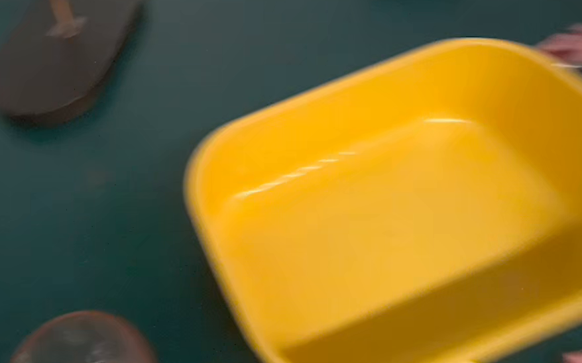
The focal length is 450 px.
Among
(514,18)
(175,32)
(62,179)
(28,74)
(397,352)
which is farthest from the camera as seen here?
(514,18)

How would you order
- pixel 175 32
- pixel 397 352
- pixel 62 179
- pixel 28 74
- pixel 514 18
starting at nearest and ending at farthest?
pixel 397 352
pixel 62 179
pixel 28 74
pixel 175 32
pixel 514 18

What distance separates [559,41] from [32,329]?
17.96 inches

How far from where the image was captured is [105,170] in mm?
333

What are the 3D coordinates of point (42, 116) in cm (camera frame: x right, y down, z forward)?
(-20.9, -5.3, 33.6)

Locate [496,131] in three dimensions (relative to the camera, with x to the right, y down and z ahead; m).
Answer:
(0.134, -0.034, 0.374)

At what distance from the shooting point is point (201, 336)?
277 millimetres

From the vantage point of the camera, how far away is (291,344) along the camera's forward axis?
0.28 meters

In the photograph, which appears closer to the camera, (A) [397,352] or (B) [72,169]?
(A) [397,352]

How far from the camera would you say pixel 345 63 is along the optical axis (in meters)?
0.42

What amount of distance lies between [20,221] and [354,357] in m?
0.25

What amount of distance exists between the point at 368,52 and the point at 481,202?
0.497ft

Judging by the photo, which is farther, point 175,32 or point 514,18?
point 514,18

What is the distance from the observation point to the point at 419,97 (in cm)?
37.0

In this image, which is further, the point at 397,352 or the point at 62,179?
the point at 62,179

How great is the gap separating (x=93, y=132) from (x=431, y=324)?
27.5cm

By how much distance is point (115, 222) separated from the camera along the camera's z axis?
311 millimetres

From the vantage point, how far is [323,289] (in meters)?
0.30

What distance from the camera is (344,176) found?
0.35m

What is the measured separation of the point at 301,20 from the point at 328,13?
2.6cm

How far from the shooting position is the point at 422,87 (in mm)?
365

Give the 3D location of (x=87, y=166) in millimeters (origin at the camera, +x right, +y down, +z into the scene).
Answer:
(-164, -11, 334)

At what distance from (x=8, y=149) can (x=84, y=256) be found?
0.13 m
